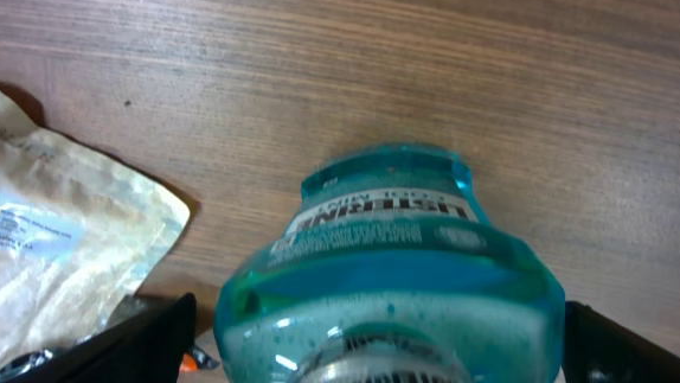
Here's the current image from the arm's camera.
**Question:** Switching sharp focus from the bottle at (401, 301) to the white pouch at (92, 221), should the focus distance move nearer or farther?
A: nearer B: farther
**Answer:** B

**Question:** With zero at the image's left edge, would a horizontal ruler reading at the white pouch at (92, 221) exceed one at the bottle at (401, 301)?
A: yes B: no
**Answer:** B

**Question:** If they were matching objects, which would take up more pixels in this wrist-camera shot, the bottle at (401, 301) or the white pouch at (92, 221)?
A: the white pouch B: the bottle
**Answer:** B

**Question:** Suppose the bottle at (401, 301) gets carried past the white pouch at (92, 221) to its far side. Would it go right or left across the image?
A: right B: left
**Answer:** B

